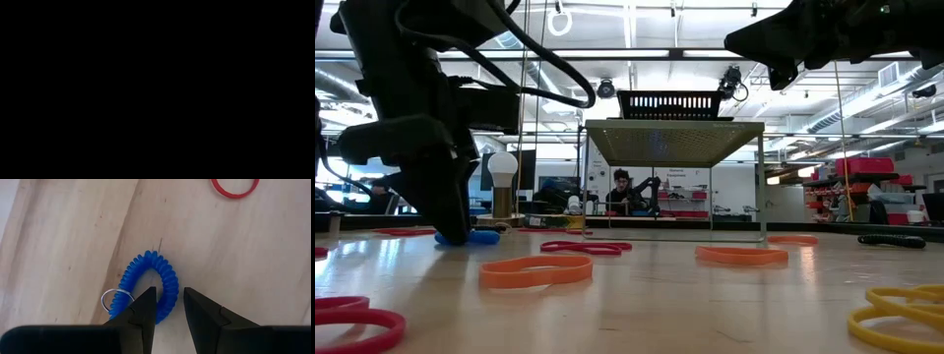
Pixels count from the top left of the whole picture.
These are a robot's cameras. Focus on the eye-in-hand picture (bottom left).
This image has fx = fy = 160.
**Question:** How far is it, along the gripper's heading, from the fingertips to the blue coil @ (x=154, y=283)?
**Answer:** 0.2 inches.

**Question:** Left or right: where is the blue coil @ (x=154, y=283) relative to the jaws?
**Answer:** Left.

